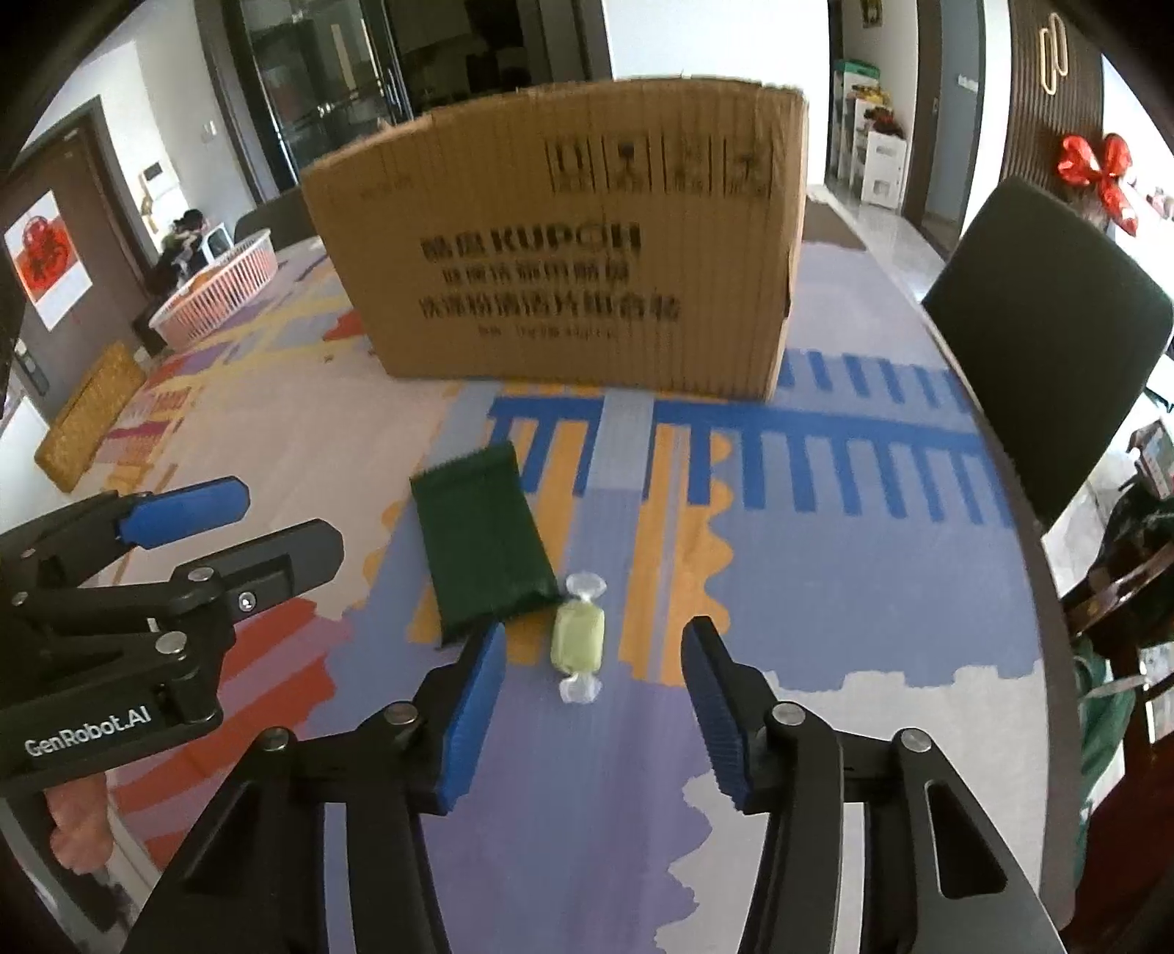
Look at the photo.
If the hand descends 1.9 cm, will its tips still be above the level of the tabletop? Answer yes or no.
yes
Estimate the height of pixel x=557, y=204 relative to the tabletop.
10.3 cm
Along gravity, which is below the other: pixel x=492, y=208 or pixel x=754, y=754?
pixel x=754, y=754
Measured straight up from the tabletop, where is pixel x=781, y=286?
7.0 cm
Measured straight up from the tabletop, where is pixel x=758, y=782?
7.4 cm
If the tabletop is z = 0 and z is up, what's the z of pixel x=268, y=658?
0.0 cm
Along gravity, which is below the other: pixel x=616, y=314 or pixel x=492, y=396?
pixel x=492, y=396
